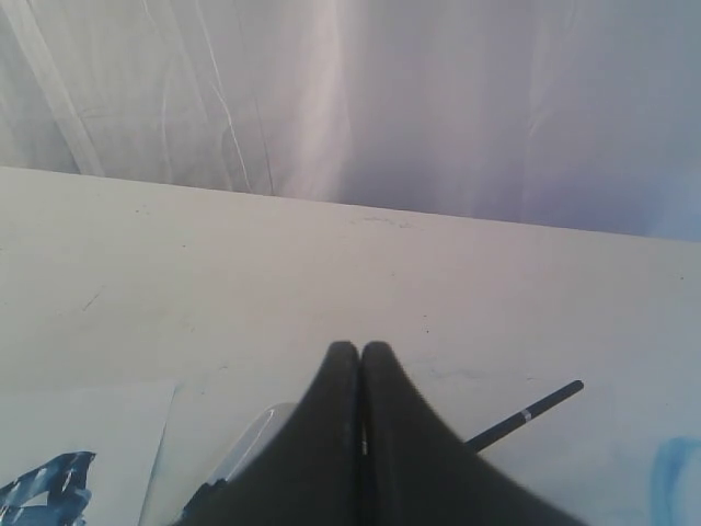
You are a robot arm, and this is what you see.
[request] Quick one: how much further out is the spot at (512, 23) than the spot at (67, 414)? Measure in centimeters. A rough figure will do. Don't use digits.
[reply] Twelve centimetres.
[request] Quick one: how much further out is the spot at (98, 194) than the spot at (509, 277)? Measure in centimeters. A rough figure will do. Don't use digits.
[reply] Twenty-four centimetres.
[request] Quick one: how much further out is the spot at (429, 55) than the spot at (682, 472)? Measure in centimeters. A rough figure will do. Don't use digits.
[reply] Twenty-eight centimetres.
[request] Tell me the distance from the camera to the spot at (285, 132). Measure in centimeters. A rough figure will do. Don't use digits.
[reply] Eighty-eight centimetres.
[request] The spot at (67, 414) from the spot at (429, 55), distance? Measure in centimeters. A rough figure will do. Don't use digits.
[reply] Fifty-eight centimetres.
